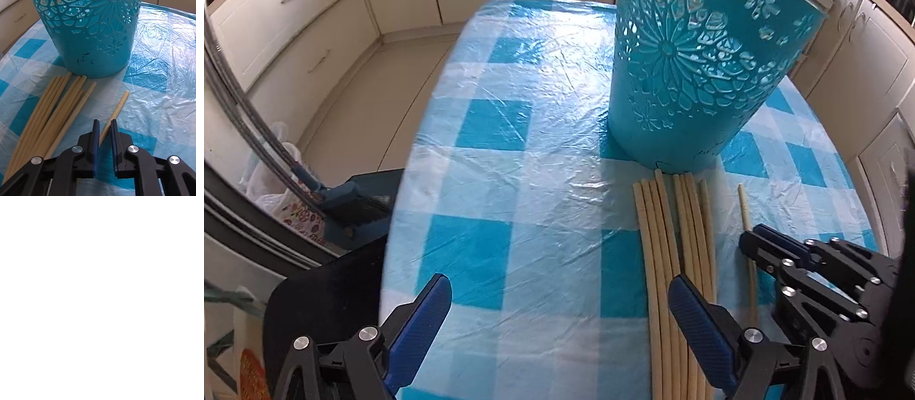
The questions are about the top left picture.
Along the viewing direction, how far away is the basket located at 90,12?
~8.5 cm
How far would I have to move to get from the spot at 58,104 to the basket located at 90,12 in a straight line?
~11.0 cm
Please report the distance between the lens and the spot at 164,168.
~6.5 cm
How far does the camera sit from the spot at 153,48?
~19.8 cm
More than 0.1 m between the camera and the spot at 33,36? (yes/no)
Yes
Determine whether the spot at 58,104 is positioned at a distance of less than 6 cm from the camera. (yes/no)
No
